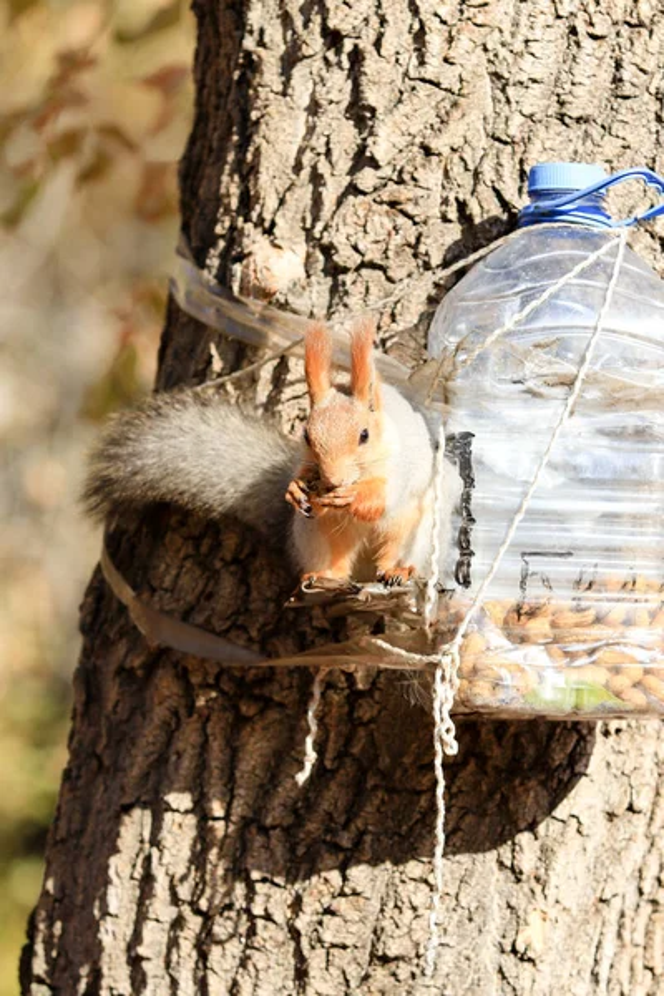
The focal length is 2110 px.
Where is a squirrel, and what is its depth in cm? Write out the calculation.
Position in the image: (266, 468)
Edge pixels: (97, 445), (432, 485)
Span in pixels = sqrt((432 - 97)^2 + (485 - 445)^2) = 337 px
Actual span ≈ 21.4 cm
Distance = focal length * actual span / span in pixels = 2110 * 21.4 / 337 = 134.0 cm
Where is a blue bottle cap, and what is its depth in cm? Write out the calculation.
Position in the image: (563, 176)
Edge pixels: (528, 181), (606, 173)
Span in pixels = sqrt((606 - 528)^2 + (181 - 173)^2) = 78 px
Actual span ≈ 4.7 cm
Distance = focal length * actual span / span in pixels = 2110 * 4.7 / 78 = 127.1 cm
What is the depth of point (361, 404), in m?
1.255
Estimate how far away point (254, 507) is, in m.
1.408
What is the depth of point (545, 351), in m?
1.287
